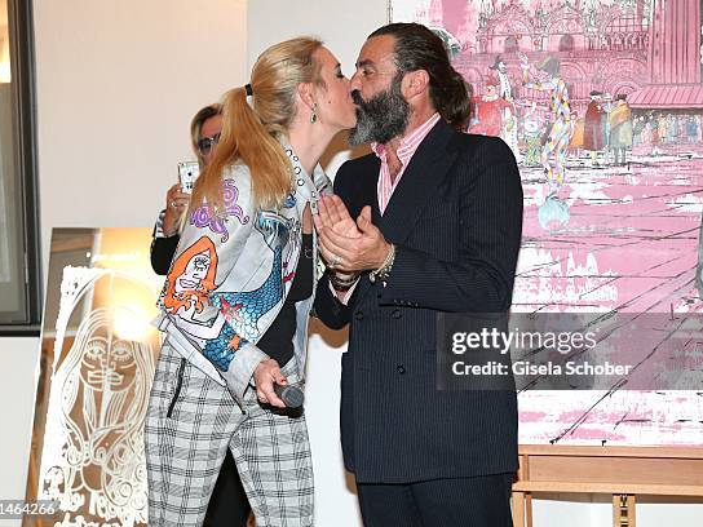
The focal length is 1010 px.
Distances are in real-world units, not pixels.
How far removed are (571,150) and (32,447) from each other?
2355 millimetres

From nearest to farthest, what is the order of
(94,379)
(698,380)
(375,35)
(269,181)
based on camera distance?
(269,181)
(375,35)
(698,380)
(94,379)

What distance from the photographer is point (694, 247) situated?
3149mm

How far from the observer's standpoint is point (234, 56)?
4.10 m

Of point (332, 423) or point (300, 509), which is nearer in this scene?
point (300, 509)

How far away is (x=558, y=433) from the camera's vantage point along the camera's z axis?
3237 mm

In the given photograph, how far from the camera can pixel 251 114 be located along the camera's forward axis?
93.8 inches

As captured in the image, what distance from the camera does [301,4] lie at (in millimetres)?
3438

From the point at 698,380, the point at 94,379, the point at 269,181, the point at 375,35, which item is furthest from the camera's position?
the point at 94,379

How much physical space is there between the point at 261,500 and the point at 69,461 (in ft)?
5.77

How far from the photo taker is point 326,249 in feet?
7.15

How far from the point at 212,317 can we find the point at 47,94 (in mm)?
2497

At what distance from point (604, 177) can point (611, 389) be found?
0.68 m

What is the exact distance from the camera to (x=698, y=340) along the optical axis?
3157mm

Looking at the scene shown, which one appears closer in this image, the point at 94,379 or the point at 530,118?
the point at 530,118

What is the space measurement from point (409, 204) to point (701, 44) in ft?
4.37

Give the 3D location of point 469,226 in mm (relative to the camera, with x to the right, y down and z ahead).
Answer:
(270, -84, 2293)

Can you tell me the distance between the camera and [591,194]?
10.5ft

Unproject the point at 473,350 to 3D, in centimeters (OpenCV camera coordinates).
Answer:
(31, 22, 254)

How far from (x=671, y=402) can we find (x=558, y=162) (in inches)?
33.2

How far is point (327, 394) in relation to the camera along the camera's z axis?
3.47m

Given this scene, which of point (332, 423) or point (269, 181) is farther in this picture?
point (332, 423)

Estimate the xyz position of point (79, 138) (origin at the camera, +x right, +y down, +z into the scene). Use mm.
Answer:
(-1151, -528, 4275)
